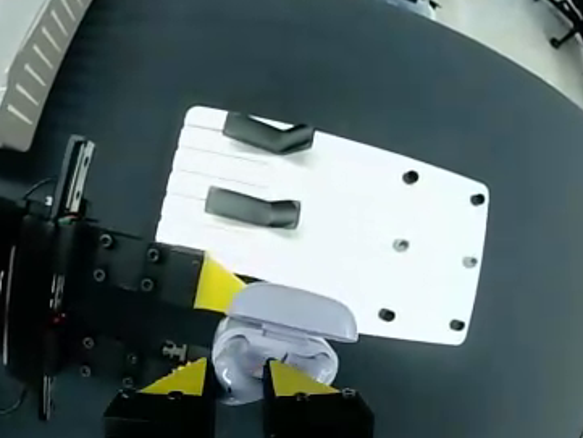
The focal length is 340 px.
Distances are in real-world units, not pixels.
The distance from the spot at 414,333 to the spot at 189,107 is 28 cm.
In this photo, of the spot at 441,107 and the spot at 41,125, the one closer to the camera is the spot at 41,125.
The distance from the camera to the spot at 414,333 is 28 cm.
In this image, the depth of the spot at 230,78 is roughly 29 cm.
Straight-line distance, the spot at 230,78 to the spot at 412,193: 19 cm.
The z-distance from the camera to the spot at 189,107 is 28 cm.
The distance from the camera to the spot at 26,58 comes out to 20 cm.
